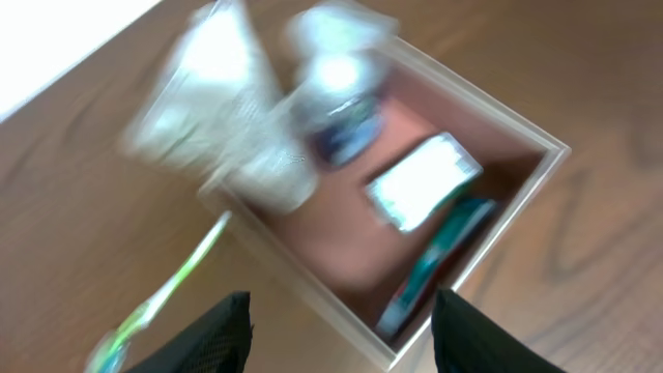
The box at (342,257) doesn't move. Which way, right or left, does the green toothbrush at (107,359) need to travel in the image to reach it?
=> right
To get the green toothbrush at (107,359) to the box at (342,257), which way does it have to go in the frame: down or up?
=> up
